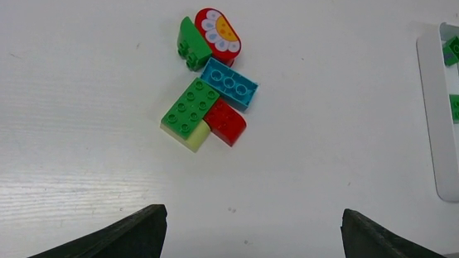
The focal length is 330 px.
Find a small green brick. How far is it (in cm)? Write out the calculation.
Position in the image: (200, 97)
Edge pixels: (172, 131), (209, 86)
Size in the image = √((209 - 172)² + (131 - 86)²) = 58 px
Real size ≈ 6.4 cm
Depth = focal length × real size / size in the image = 330 × 6.4 / 58 = 36.4 cm
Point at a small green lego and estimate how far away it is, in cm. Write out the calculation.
Position in the image: (192, 47)
Edge pixels: (178, 52), (201, 36)
Size in the image = √((201 - 178)² + (52 - 36)²) = 28 px
Real size ≈ 3.2 cm
Depth = focal length × real size / size in the image = 330 × 3.2 / 28 = 37.7 cm
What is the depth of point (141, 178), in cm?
34.3
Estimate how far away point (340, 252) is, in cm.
41.7
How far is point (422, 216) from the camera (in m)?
0.472
